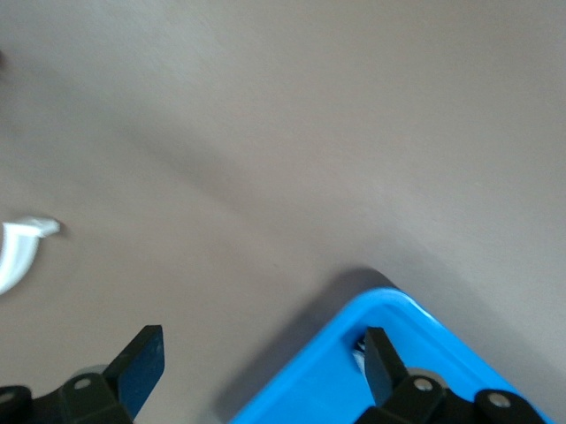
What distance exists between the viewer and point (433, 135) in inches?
11.54

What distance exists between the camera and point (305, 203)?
30.1 cm

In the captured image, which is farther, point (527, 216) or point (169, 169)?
point (527, 216)

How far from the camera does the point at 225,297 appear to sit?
317 mm

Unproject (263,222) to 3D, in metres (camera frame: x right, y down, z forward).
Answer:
(-0.020, 0.006, 0.303)

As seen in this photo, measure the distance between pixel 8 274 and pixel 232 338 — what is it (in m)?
0.198

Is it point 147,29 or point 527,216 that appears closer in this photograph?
point 147,29

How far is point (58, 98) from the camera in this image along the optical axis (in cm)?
27.2

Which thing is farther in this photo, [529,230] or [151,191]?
[529,230]

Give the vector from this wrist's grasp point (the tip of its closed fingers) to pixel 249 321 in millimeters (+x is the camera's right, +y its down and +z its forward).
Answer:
(-24, 38, 160)

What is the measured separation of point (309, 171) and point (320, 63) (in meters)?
0.088

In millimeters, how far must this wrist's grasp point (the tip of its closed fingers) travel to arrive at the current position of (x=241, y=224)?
152

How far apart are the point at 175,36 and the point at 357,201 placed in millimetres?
201

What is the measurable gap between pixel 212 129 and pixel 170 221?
0.088m

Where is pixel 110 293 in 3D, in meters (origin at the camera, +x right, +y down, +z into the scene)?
(-0.160, 0.071, 0.311)

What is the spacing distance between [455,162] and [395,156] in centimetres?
5.4

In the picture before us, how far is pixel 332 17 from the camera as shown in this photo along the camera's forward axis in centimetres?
26.9

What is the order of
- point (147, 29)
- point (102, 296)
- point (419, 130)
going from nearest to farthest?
point (147, 29) < point (419, 130) < point (102, 296)

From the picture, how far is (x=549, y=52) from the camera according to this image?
28.3 cm

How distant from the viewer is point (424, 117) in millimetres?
290

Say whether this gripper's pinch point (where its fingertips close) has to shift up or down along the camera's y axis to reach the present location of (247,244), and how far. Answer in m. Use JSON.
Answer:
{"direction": "up", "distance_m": 0.037}

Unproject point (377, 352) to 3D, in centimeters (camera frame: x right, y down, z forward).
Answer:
(3.4, 5.2, 12.9)

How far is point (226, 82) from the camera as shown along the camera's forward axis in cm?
27.6

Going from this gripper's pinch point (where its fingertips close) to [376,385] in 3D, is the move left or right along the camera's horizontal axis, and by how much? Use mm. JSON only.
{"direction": "right", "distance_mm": 45}

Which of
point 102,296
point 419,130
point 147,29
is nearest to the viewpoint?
point 147,29

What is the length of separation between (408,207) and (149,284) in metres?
0.245

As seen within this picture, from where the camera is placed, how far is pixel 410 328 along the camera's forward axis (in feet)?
1.083
